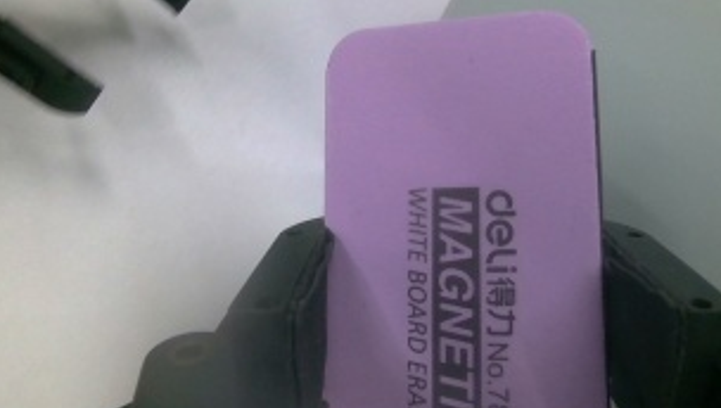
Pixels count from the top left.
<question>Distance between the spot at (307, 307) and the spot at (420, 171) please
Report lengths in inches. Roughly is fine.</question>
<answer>About 1 inch, straight-line.</answer>
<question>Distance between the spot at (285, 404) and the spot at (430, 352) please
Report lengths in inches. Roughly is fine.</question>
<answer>About 1 inch, straight-line.</answer>
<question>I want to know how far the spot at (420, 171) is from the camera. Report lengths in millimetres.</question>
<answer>I'd estimate 84 millimetres.</answer>
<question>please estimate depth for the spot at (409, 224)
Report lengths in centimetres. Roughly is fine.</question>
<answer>The spot at (409, 224) sits about 8 centimetres away.</answer>
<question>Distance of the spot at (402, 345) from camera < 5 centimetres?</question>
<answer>No</answer>
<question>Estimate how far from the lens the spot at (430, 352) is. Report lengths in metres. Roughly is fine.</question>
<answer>Looks like 0.08 metres.</answer>
